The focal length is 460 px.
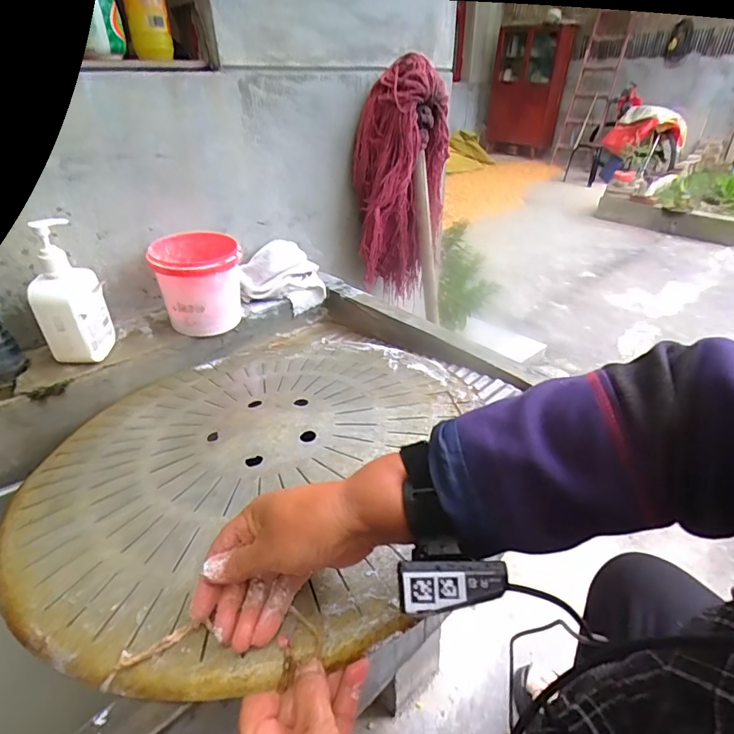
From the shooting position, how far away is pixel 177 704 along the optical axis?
30.4cm

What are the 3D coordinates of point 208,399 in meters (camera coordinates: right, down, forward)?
(-0.209, 0.042, 0.603)

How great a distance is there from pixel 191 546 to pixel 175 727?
0.125m

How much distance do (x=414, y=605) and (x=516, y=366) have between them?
423 mm

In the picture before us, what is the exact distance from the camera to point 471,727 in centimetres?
89.8

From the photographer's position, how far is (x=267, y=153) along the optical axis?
32.69 inches

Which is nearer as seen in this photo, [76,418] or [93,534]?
[93,534]

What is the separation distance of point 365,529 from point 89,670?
220mm

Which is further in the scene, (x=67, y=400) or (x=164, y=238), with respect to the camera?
(x=164, y=238)

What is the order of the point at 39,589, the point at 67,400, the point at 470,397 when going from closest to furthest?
the point at 39,589 → the point at 470,397 → the point at 67,400

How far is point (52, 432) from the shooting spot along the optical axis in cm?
64.9

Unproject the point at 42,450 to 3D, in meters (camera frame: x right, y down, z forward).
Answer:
(-0.463, 0.119, 0.653)

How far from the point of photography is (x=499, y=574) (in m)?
0.288

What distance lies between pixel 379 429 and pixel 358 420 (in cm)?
2.8

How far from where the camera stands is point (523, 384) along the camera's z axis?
610 millimetres

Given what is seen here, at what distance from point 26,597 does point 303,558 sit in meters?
0.245

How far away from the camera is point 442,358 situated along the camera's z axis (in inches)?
28.02

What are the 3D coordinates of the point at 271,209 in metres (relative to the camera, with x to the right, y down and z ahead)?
(-0.184, -0.302, 0.877)

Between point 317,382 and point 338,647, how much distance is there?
0.342m

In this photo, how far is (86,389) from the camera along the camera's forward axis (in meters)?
0.650

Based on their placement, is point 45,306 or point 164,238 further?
point 164,238

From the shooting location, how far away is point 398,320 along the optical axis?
2.500 ft

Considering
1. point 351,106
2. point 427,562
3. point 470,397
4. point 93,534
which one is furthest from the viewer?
point 351,106
